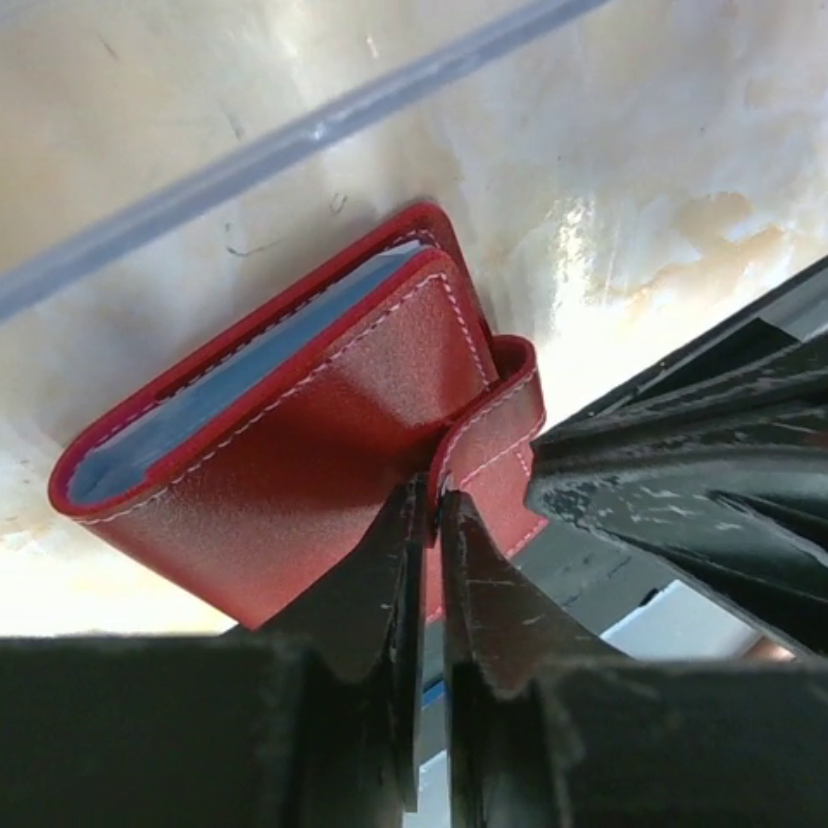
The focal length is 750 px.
how far in front of the tool tip is the red wallet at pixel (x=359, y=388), along the approach
I need it in centimeters.
0.5 centimeters

How far should the hand move laterally to line up with the red wallet? I need it in centimeters.
left by 1.2 centimeters

